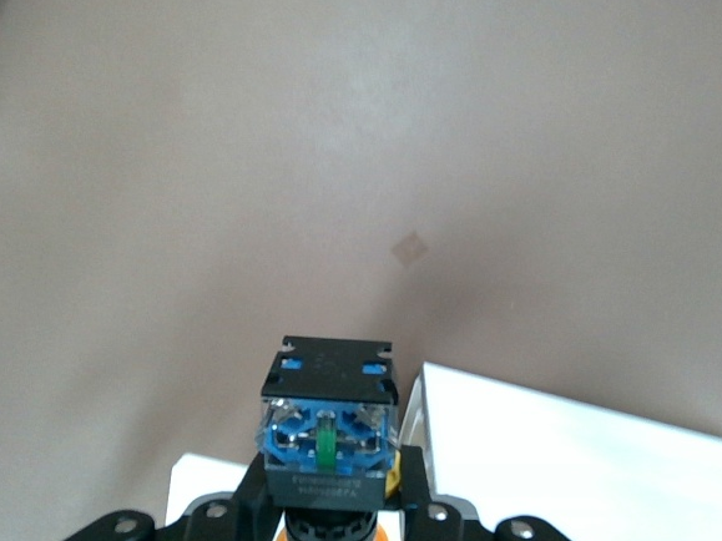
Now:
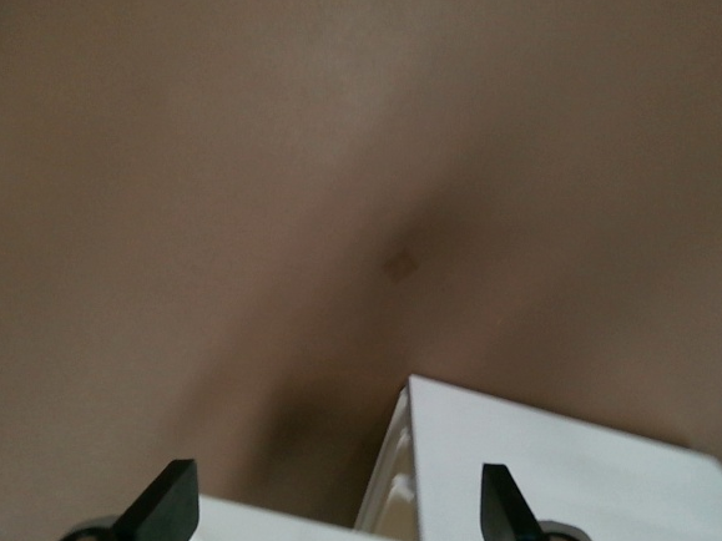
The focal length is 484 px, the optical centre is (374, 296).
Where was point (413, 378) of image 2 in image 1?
[427, 365]
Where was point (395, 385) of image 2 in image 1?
[410, 375]
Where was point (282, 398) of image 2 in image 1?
hidden
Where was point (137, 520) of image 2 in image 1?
on the gripper
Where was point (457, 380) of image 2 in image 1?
[472, 368]
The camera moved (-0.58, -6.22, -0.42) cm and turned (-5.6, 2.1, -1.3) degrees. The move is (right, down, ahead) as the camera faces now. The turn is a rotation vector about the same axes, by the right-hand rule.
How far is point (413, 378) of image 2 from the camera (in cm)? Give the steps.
Same point in image 1: (427, 365)
Lens distortion: small
With the camera's turn undone = (427, 365) rotated by (5.6, -2.1, 1.3) degrees = (408, 318)
Parallax in y = 318 - 378 = -60 px
Pixels from centre = 318 - 296 = 22 px
Depth = (focal length * move down - pixels from centre * move ahead) / parallax = (484 * (-6.22) - 22 * (-0.42)) / (-60) = (-3010.48 - (-9.24)) / (-60) = -3001.24 / (-60) = 50.0 cm
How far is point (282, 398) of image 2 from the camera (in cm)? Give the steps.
Same point in image 1: hidden, so can't triangulate
Depth by eye ≈ 51.9 cm
